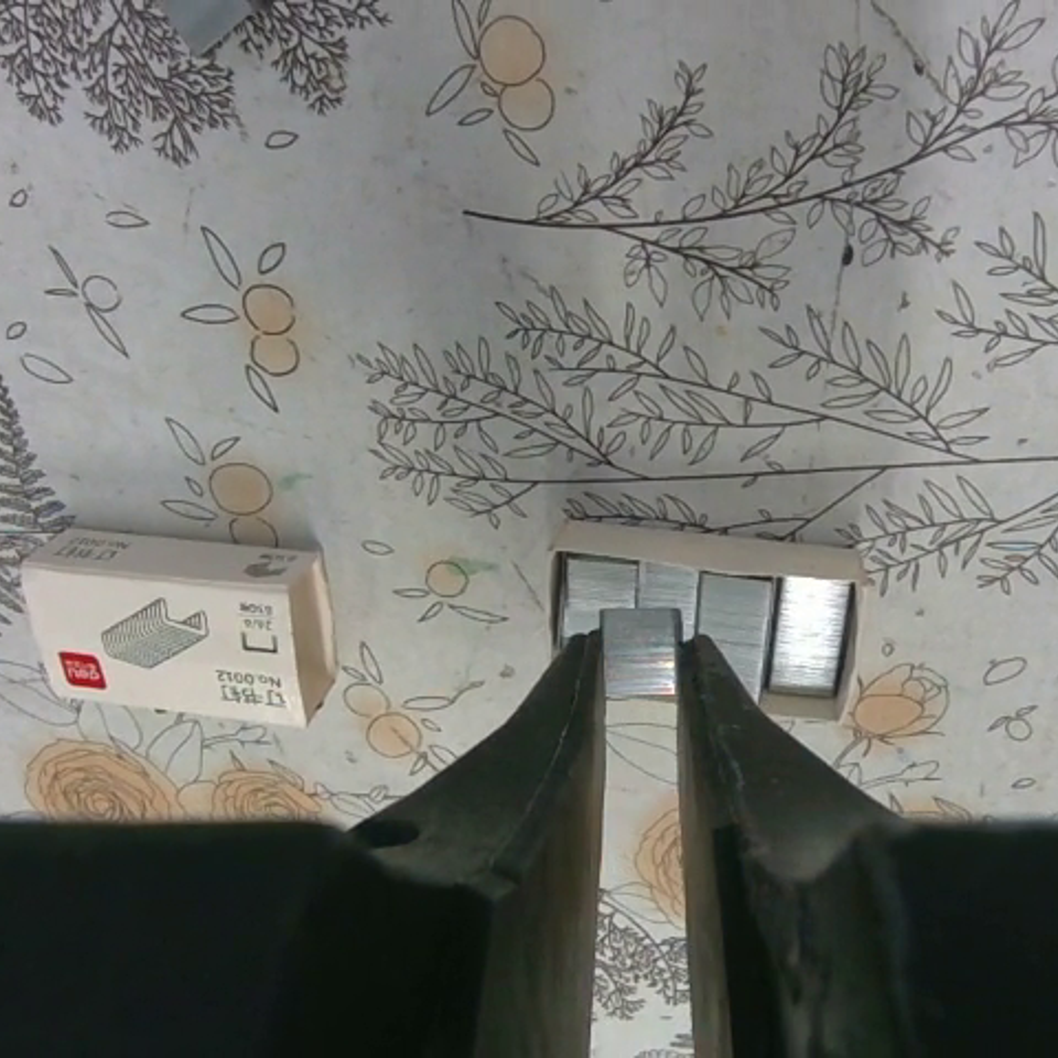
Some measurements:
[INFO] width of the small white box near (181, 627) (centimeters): 3.3
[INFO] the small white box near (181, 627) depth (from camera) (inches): 7.0
